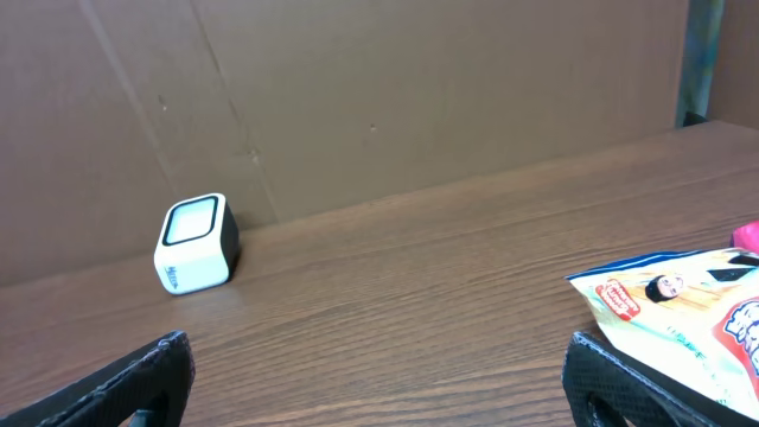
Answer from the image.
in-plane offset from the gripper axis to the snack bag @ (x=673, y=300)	right: 0.194 m, then down: 0.085 m
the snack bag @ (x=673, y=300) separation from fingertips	0.250 m
